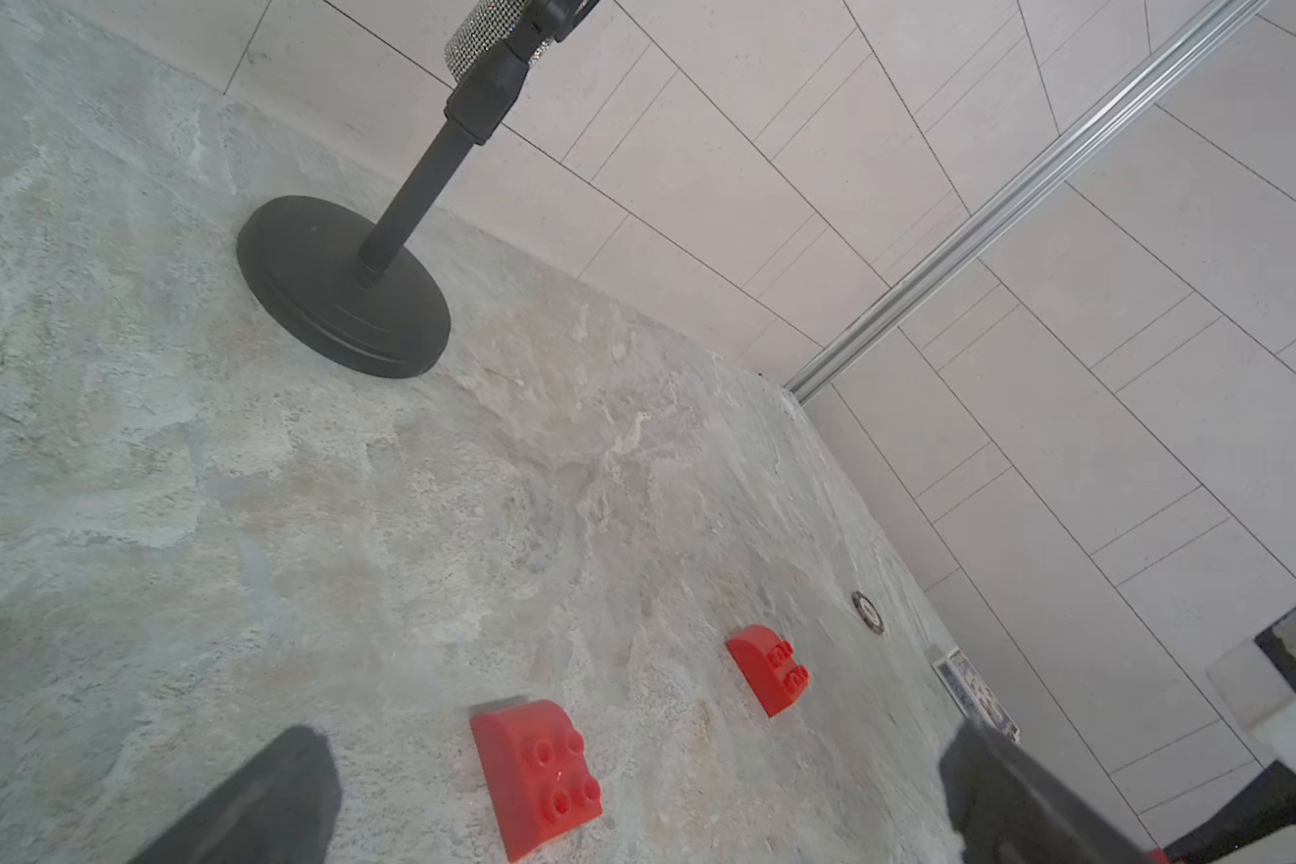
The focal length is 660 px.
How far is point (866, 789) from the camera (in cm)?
39.2
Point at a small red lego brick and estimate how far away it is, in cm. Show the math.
Location: (545, 791)
Edge pixels: (489, 790), (585, 763)
Span in pixels = √((585 − 489)² + (790 − 763)²) = 100 px
Actual span ≈ 3.3 cm
Distance from the camera = focal length × actual span / span in pixels = 660 × 3.3 / 100 = 21.8 cm
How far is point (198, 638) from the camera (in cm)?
19.2
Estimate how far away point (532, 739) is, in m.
0.233
